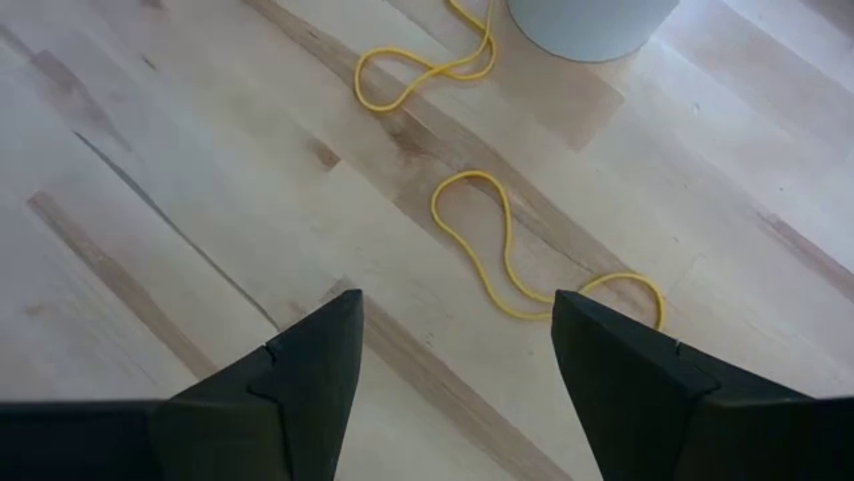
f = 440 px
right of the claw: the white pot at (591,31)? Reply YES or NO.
YES
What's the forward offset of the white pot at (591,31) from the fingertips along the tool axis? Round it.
Roughly 14 cm ahead of the tips.
